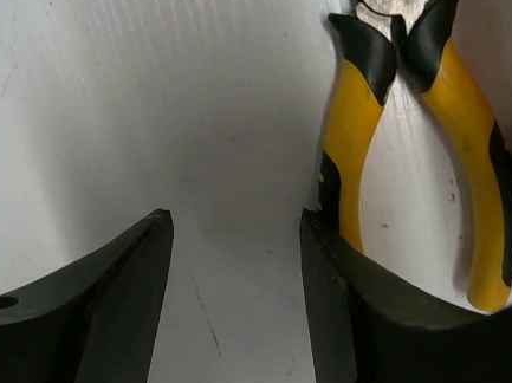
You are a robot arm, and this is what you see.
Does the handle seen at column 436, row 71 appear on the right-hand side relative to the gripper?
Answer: yes
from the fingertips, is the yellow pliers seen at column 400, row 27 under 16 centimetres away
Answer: yes
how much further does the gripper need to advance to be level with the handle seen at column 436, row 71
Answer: about 1.8 centimetres
